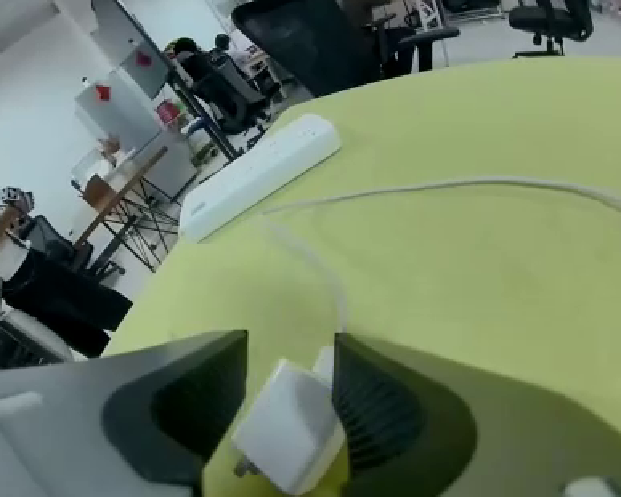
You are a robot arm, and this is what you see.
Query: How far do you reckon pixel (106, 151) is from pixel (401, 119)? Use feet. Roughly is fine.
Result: I get 7 feet.
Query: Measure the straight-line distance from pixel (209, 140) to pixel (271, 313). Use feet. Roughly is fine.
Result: Around 11 feet, point to point.
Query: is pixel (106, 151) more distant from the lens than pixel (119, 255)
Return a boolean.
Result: False
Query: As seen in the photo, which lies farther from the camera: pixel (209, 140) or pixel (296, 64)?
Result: Pixel (209, 140) is deeper.
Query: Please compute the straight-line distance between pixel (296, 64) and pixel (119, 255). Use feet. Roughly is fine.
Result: About 9 feet, straight-line.
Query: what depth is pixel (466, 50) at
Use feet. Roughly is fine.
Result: 5 feet.
